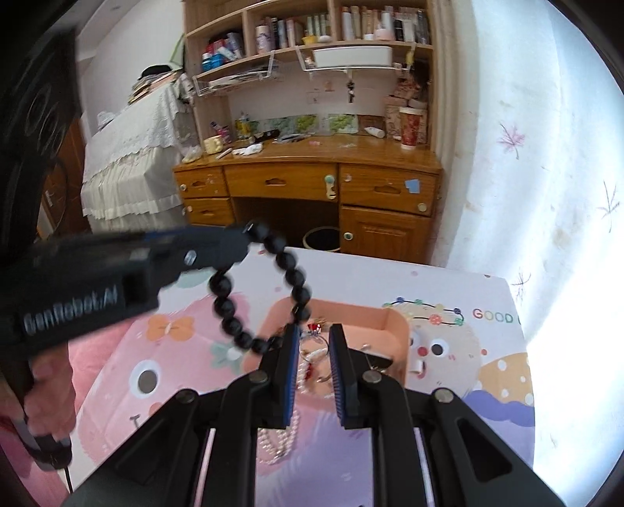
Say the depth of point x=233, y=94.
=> 110.7cm
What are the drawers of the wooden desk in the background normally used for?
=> They are normally used for storing small belongings.
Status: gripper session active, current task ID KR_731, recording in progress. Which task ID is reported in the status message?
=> KR_731
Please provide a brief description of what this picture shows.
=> A gripper is positioned over a table with a colourful cartoon covering, on which a pink tray holds jewellery, while a black beaded loop is visible nearby and a wooden desk with shelves stands in the background.
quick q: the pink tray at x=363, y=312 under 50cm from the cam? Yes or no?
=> yes
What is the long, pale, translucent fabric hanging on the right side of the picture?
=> It is a curtain.
